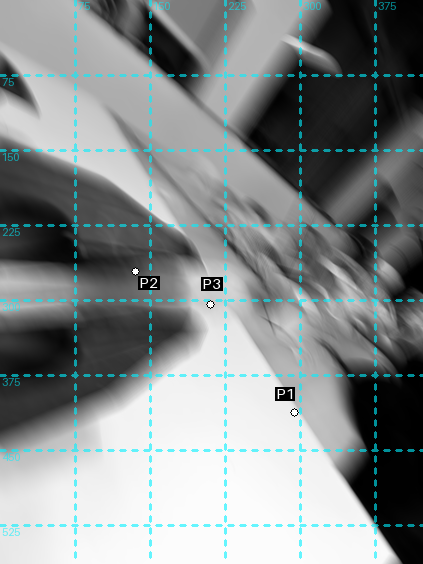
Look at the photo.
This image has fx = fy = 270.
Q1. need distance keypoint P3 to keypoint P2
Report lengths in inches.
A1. Around 0.9in.

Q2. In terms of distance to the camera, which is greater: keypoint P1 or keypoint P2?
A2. Keypoint P1.

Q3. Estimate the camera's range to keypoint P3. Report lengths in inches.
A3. Around 3.0in.

